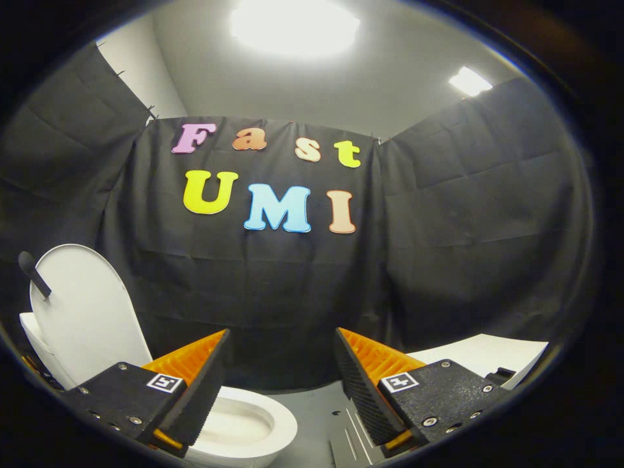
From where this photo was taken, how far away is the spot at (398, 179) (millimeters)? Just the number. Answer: 1198
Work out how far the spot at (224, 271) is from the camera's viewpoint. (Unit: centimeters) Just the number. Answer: 90.5
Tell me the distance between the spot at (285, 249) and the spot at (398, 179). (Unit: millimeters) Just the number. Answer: 838
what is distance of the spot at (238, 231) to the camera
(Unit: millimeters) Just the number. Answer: 984
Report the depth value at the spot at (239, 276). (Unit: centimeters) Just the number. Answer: 91.8
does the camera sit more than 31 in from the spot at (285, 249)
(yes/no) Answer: yes
